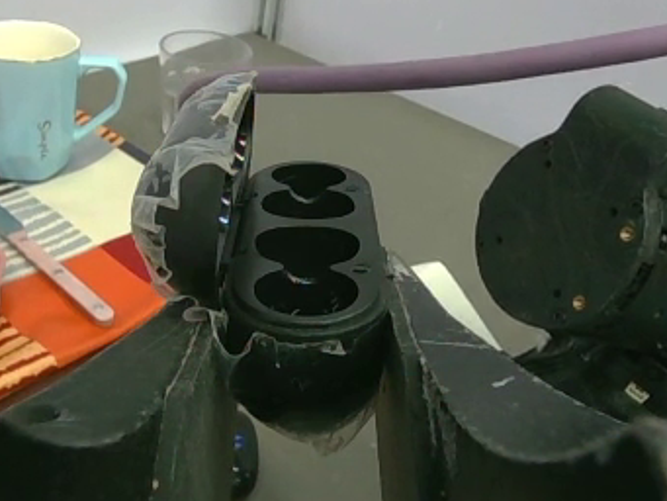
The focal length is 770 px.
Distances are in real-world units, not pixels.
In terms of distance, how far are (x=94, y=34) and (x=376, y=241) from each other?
0.778 metres

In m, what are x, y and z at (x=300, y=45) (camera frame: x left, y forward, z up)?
(0.046, 1.027, 0.281)

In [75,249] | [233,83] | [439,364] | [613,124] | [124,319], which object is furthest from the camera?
[75,249]

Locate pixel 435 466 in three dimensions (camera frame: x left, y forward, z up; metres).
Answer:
(-0.009, 0.068, -0.018)

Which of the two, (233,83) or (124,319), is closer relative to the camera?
(233,83)

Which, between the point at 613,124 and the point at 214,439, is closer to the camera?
the point at 214,439

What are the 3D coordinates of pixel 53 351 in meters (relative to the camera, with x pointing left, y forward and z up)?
(0.165, 0.450, -0.059)

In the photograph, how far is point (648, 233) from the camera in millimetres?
195

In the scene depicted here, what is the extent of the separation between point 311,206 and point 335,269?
0.023m

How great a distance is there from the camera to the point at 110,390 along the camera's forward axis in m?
0.083

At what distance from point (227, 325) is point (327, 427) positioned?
0.95 inches

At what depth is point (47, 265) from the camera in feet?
1.681

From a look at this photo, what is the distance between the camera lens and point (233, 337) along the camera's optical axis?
0.366 feet

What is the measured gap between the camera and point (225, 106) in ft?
0.394

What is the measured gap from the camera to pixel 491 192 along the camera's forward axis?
0.769 ft

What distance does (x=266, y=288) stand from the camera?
12.0 centimetres

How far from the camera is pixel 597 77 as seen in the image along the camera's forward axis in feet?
2.607

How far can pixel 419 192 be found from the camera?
2.296 feet

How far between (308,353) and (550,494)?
65 mm

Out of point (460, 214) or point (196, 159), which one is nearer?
point (196, 159)

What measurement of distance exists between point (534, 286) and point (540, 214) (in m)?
0.020

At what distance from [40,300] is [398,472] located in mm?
439

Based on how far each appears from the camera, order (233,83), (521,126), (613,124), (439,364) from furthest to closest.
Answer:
(521,126) → (613,124) → (233,83) → (439,364)
